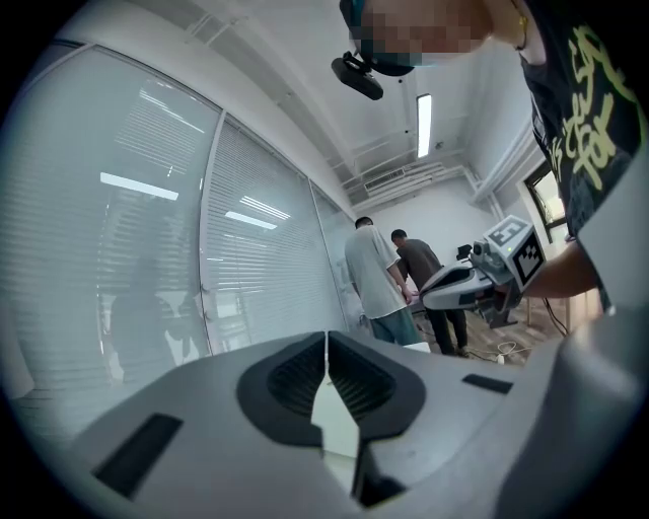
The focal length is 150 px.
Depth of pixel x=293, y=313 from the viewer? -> 79cm
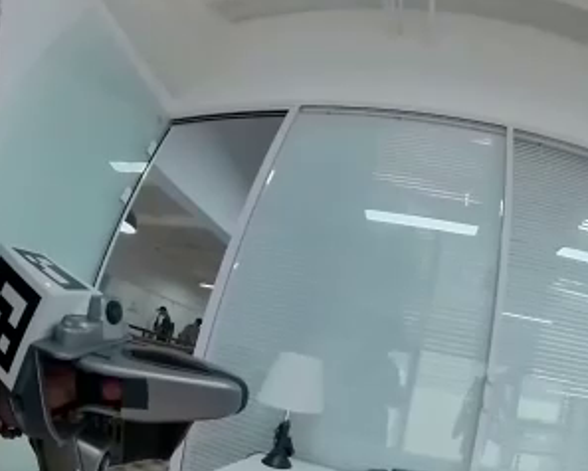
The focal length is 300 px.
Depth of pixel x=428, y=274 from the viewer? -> 106cm
